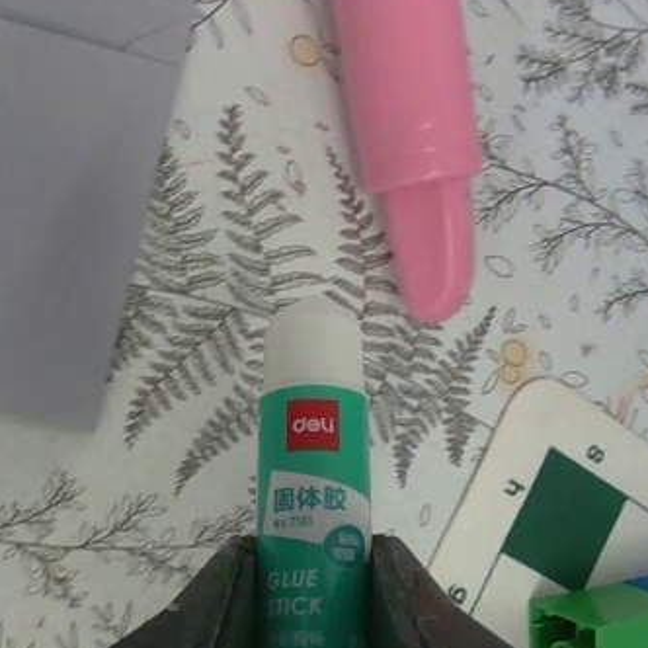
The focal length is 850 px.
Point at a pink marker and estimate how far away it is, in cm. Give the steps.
Position in the image: (408, 131)
Edge pixels: (354, 152), (476, 137)
Size in pixels = √((476 − 354)² + (152 − 137)²) = 123 px
True size ≈ 3.1 cm
Depth = focal length × true size / size in pixels = 850 × 3.1 / 123 = 21.4 cm
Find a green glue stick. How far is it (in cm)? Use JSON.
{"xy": [317, 463], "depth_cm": 13.7}
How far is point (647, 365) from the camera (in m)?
0.282
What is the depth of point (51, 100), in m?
0.204
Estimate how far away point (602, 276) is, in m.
0.271
